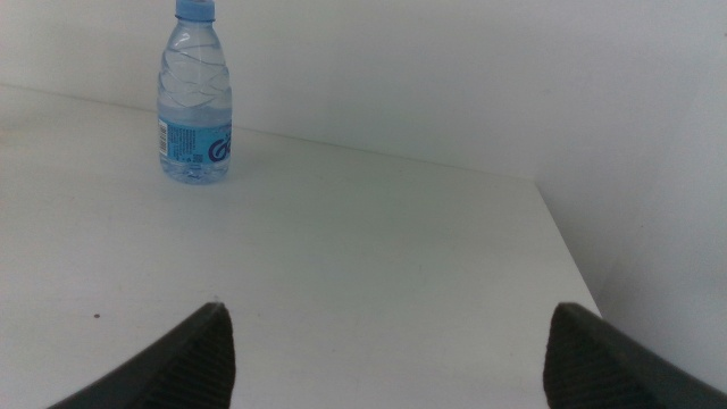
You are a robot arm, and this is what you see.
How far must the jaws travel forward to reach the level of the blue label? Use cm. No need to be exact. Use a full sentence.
The gripper's remaining advance to be level with the blue label is 37 centimeters.
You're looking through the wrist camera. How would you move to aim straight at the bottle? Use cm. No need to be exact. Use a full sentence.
Centering the claw on the bottle means moving it 16 centimeters to the left and 0 centimeters up.
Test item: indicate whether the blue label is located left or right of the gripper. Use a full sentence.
The lateral correction needed for the blue label is to the left.
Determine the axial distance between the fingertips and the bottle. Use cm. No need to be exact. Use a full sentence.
The approach-axis offset between the TCP and the bottle is 37 centimeters.
